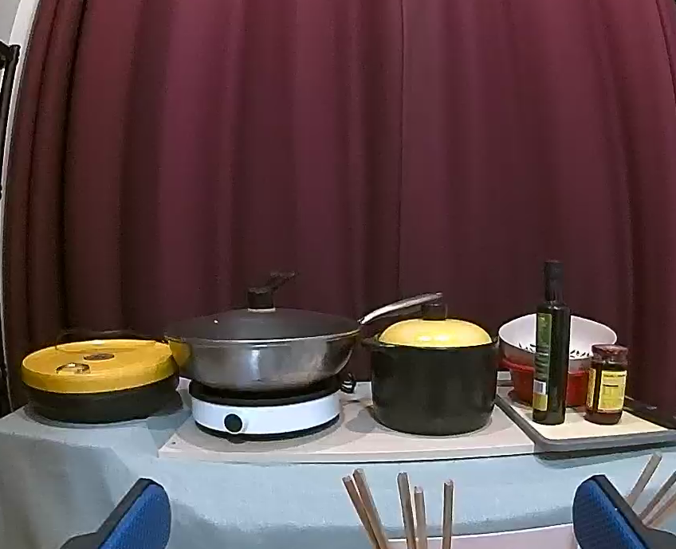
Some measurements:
1. Tell me the distance from the viewpoint to point [540, 362].
[1] 743 millimeters [2] 200 millimeters [3] 1434 millimeters [4] 385 millimeters
1
2. Tell me the distance from the viewpoint to point [156, 139].
[1] 1119 millimeters [2] 1794 millimeters [3] 2876 millimeters
1
3. Tell me the distance from the viewpoint to point [210, 525].
[1] 579 millimeters [2] 1160 millimeters [3] 288 millimeters
1
4. Tell me the distance from the viewpoint to point [316, 11].
[1] 692 millimeters [2] 1769 millimeters [3] 1107 millimeters
3
5. Tell me the distance from the viewpoint to point [674, 52].
[1] 563 millimeters [2] 930 millimeters
2
6. Tell me the distance from the viewpoint to point [394, 213].
[1] 749 millimeters [2] 1133 millimeters
2
7. Point [592, 201] is less than 2000 millimeters from camera, true?
[1] No [2] Yes
2
8. need distance point [394, 213] to point [156, 139]
[1] 604 millimeters [2] 369 millimeters
1
